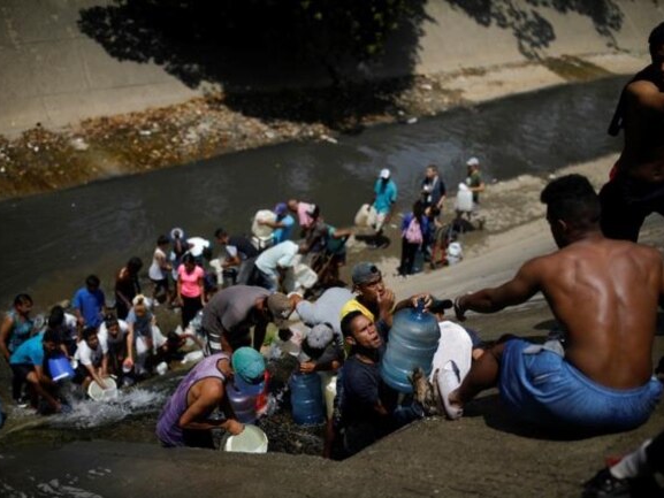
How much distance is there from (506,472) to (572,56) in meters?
28.4

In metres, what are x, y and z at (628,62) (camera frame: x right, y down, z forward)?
(13.53, -8.50, 29.05)

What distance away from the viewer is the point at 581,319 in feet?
10.9

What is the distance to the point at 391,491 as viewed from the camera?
375 centimetres

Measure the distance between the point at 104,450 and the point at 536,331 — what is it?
4.00 m

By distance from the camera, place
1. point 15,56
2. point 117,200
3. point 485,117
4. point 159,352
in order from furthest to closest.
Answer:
point 485,117 > point 15,56 > point 117,200 > point 159,352

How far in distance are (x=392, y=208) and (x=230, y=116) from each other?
314 inches

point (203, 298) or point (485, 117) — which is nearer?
point (203, 298)

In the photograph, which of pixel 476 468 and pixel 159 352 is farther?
pixel 159 352

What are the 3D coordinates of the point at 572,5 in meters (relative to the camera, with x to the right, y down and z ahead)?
(11.64, -11.81, 30.90)

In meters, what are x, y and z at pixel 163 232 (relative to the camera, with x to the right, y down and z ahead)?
(-3.69, -0.35, 14.20)

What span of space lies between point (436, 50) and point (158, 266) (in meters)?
18.4

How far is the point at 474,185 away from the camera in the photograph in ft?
47.0

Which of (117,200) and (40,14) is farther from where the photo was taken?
(40,14)

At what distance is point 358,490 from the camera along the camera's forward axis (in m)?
3.83

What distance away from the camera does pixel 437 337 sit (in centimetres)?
494

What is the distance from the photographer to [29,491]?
15.5ft

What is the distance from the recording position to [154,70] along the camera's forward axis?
1988 cm

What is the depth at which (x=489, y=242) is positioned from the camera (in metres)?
13.3

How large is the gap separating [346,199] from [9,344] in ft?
30.7

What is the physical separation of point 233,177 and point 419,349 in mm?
12814

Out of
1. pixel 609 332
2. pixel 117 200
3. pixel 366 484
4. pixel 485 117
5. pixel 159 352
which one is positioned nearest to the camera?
pixel 609 332

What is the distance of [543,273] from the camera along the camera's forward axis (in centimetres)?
348
